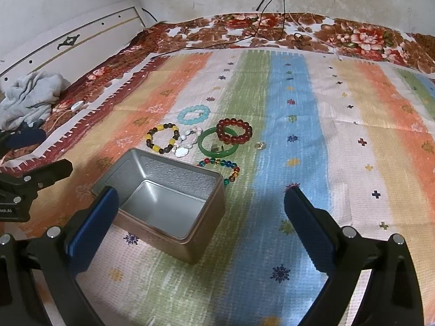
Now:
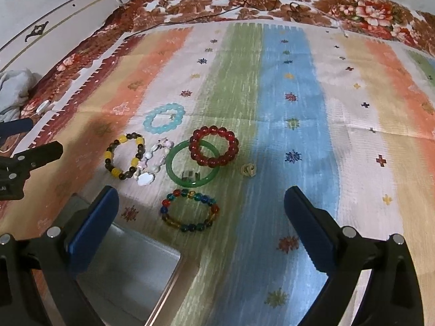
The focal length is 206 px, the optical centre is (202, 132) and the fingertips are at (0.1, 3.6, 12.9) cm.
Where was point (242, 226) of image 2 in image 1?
[257, 181]
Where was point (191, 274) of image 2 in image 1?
[219, 214]
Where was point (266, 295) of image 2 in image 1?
[280, 223]
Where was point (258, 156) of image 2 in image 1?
[266, 138]
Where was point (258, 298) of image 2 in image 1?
[273, 227]
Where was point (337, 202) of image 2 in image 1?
[326, 164]
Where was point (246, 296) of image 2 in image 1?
[264, 226]
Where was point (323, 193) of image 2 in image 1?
[316, 159]
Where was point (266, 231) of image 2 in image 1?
[275, 184]
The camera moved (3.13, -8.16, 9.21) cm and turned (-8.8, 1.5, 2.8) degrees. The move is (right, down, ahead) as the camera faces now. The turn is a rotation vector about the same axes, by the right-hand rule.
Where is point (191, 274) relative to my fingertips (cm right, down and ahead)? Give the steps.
Same point in image 1: (219, 214)
Lens distortion: too large to triangulate
Depth by eye ≈ 16.3 cm
Right of the camera ≈ -1.0 cm
Down from the camera ≈ 13.7 cm
From the fingertips = (right, down, depth) − fingertips = (-1.0, 13.7, 16.3) − (0.1, 3.6, 12.9) = (-1.1, 10.1, 3.4) cm
Is that point where the fingertips would close? no
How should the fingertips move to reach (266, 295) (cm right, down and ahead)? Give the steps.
Same point in image 1: (280, 223)
Lens distortion: too large to triangulate
Depth by eye ≈ 14.2 cm
Right of the camera ≈ 6.1 cm
Down from the camera ≈ 15.5 cm
From the fingertips = (right, down, depth) − fingertips = (6.1, 15.5, 14.2) − (0.1, 3.6, 12.9) = (6.0, 11.9, 1.3) cm
Is that point where the fingertips would close? no
